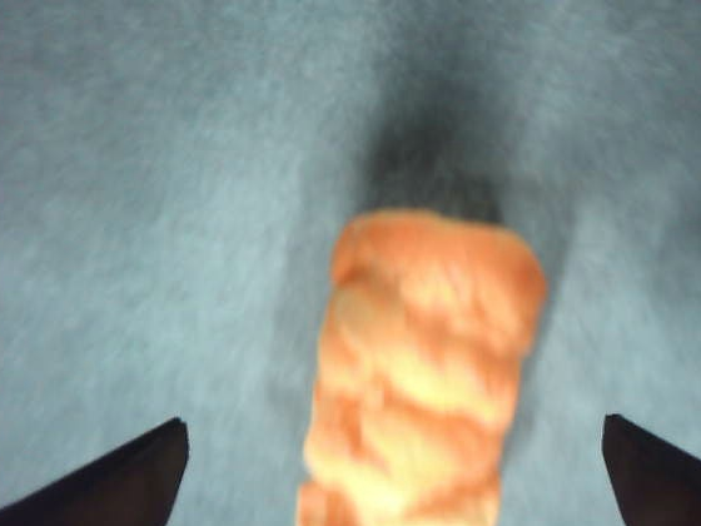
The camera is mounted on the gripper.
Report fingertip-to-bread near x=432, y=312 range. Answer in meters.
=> About 0.031 m
